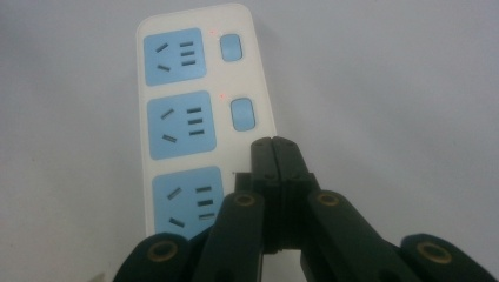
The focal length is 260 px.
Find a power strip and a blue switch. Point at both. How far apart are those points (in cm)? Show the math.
Power strip: at (206, 109), depth ≈ 13.6 cm
Blue switch: at (241, 106), depth ≈ 13.6 cm
Gap across the image ≈ 1.9 cm
Depth gap = 13.6 − 13.6 = 0.0 cm
Distance = √(gap across the image² + depth gap²) = √(1.9² + 0.0²) = 1.9 cm
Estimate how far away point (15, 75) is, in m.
0.178
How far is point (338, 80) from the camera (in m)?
0.170
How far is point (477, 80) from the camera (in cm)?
16.8
